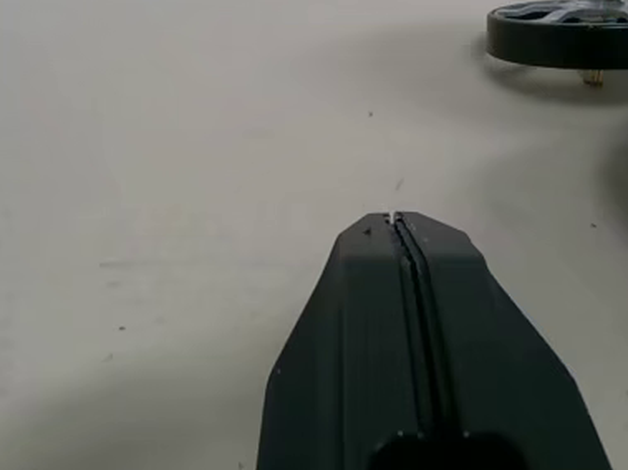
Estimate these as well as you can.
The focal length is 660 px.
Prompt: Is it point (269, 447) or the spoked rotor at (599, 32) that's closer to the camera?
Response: point (269, 447)

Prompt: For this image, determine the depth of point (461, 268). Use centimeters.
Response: 7.5

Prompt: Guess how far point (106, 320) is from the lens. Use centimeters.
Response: 15.3

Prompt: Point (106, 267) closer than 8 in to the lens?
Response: yes

